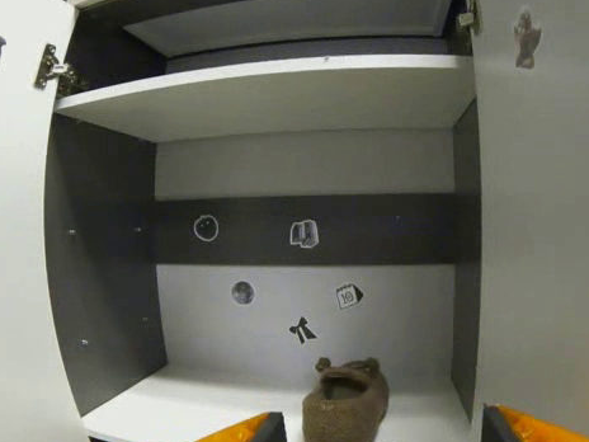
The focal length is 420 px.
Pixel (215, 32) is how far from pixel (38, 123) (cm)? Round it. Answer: 31 cm
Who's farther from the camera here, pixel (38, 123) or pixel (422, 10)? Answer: pixel (422, 10)
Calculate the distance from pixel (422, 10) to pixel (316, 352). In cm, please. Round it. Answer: 61 cm
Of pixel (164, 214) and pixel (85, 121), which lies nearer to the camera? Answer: pixel (85, 121)
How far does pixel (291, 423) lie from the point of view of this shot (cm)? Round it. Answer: 47 cm
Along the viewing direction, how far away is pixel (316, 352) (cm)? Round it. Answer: 64 cm
